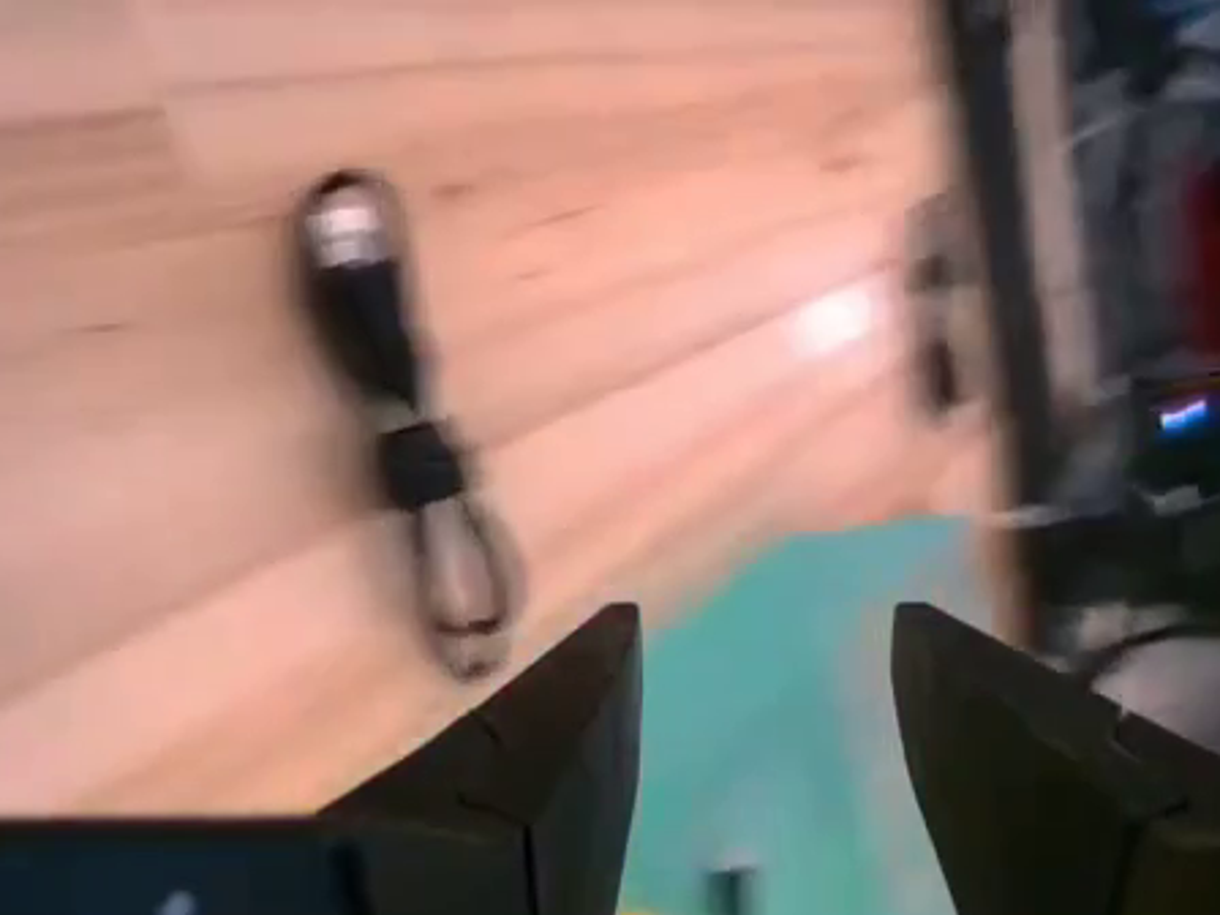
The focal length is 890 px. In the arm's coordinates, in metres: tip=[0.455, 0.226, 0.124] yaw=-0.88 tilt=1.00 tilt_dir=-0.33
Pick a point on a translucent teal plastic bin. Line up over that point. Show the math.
Translucent teal plastic bin: at (810, 712)
Where the gripper would land: (263, 626)
Error right in the image ≈ 0.223 m
Error up in the image ≈ -0.041 m
Image right, in the arm's axes = (cos(yaw), sin(yaw)) = (cos(-0.88), sin(-0.88)) = (0.637, -0.771)
Image up, in the arm's axes = (-sin(yaw), cos(yaw)) = (0.771, 0.637)
Move = error right * image right + error up * image up = 0.223 * (0.637, -0.771) + (-0.041) * (0.771, 0.637) = (0.110, -0.198) m
Target = tip + move = (0.455, 0.226) + (0.110, -0.198) = (0.565, 0.028) m
Length of the move = sqrt(0.110^2 + (-0.198)^2) = 0.227 m
Already lined up (within 0.02 m)? 0.227 >= 0.02, so no
